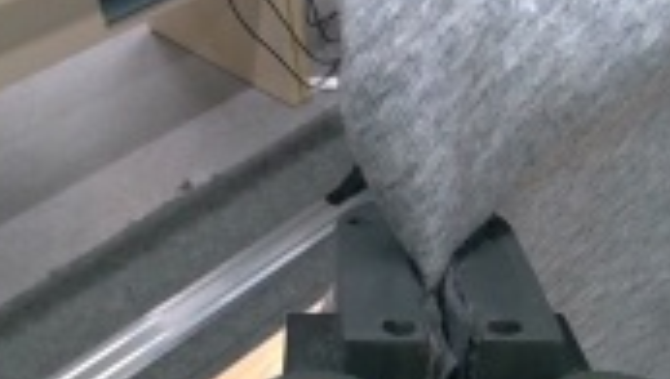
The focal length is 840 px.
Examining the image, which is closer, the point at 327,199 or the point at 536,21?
the point at 536,21

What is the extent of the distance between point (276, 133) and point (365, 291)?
165.6 cm

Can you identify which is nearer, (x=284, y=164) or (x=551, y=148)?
(x=551, y=148)

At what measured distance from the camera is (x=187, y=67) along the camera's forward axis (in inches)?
77.59

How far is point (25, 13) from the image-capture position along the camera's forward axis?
1.32 meters

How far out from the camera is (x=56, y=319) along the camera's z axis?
137.6 centimetres

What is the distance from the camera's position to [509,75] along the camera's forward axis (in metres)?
0.10

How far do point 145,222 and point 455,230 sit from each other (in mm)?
1495

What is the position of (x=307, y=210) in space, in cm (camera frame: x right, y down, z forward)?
(-5.0, 4.0, 154.3)

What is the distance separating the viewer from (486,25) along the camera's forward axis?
95 mm

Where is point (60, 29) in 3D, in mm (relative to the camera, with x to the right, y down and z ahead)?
(-448, -261, 1375)

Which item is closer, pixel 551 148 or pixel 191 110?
pixel 551 148

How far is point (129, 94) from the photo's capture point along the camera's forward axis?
1889 mm

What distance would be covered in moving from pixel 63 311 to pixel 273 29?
71.1cm

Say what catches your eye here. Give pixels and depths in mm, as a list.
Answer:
- grey fabric (590, 48): 99 mm

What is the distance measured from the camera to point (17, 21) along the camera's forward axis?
1.32 metres

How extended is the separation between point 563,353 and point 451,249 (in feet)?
0.07

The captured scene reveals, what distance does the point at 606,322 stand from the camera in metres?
0.15
